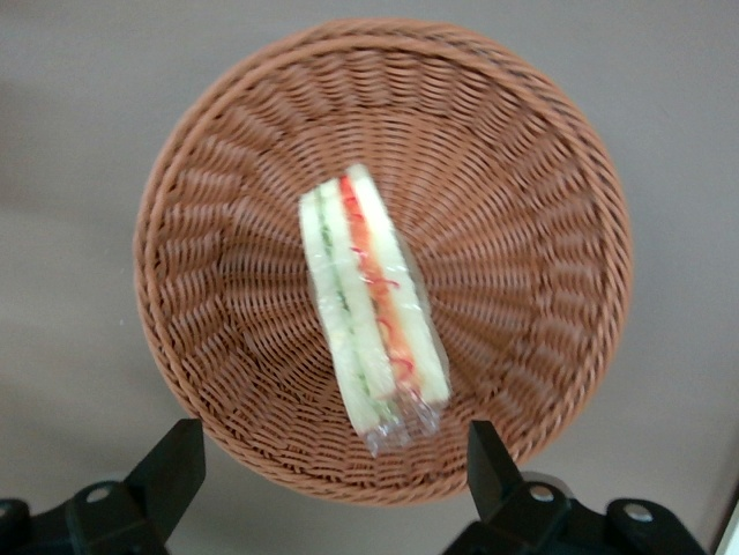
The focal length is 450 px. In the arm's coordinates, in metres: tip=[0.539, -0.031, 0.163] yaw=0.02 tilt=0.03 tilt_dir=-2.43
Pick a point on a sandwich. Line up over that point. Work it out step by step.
Sandwich: pixel (370, 312)
Going straight down, the gripper lands at: (348, 378)
Error right in the image ≈ 0.011 m
Error up in the image ≈ 0.027 m
Image right, in the arm's axes = (cos(yaw), sin(yaw)) = (cos(0.02), sin(0.02)) = (1.000, 0.020)
Image up, in the arm's axes = (-sin(yaw), cos(yaw)) = (-0.020, 1.000)
Move = error right × image right + error up × image up = 0.011 × (1.000, 0.020) + 0.027 × (-0.020, 1.000) = (0.010, 0.027) m
Goal = tip + move = (0.539, -0.031) + (0.010, 0.027) = (0.549, -0.004) m
Length of the move = √(0.010² + 0.027²) = 0.029 m
Lined up already (within 0.02 m)? 0.029 ≥ 0.02, so no
